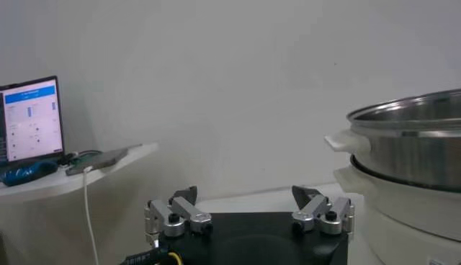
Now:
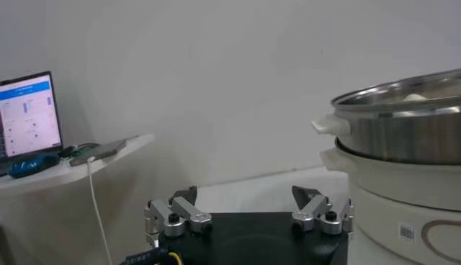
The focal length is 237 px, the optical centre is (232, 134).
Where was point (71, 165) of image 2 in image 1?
[67, 174]
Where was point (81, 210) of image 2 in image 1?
[79, 218]
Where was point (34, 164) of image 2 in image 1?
[29, 172]
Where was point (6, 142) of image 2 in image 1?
[8, 146]
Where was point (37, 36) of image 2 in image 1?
[47, 41]
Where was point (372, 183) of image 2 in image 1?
[394, 209]
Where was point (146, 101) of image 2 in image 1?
[151, 109]
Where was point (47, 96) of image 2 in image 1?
[52, 101]
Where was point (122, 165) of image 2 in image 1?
[124, 173]
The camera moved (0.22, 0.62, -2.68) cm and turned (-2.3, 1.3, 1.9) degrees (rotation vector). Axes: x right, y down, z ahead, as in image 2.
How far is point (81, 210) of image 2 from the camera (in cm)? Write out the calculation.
In image 1: (79, 218)
Lens distortion: small
With the camera's turn undone = (79, 218) rotated by (2.3, -1.3, -1.9) degrees = (76, 214)
Disparity in x = 76 - 81 = -5 px, too small to triangulate
Depth ≈ 87.7 cm
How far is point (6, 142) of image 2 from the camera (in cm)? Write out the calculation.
In image 1: (8, 146)
Lens distortion: small
With the camera's turn undone = (8, 146) rotated by (2.3, -1.3, -1.9) degrees = (-2, 144)
Disparity in x = -2 - 6 = -8 px, too small to triangulate
Depth ≈ 70.3 cm
